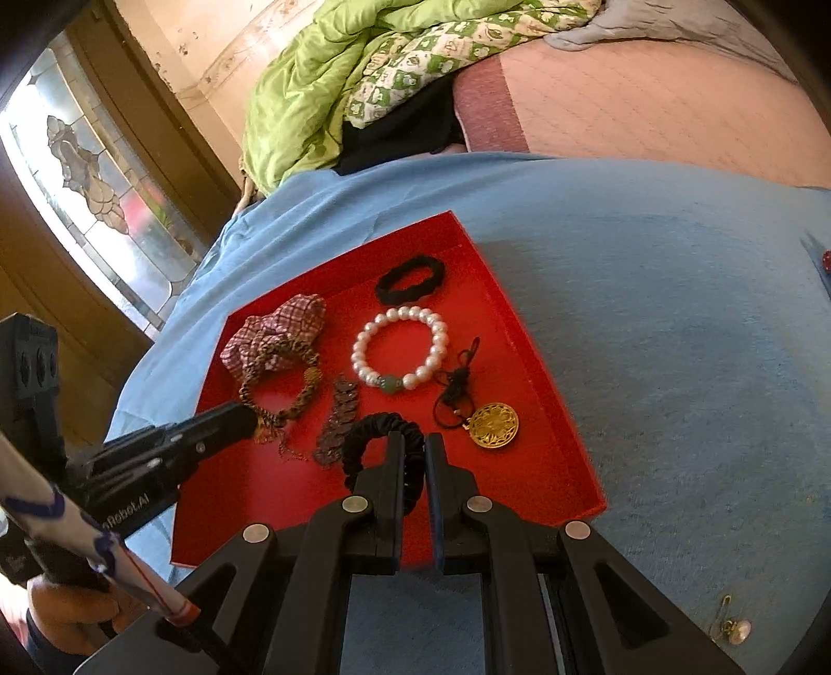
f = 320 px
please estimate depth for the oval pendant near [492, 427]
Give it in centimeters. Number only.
15.1
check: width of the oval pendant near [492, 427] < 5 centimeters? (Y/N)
Y
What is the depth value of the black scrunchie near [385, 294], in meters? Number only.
0.240
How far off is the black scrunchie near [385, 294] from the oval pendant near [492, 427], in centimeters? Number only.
13.5
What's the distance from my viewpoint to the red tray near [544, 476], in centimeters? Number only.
13.0
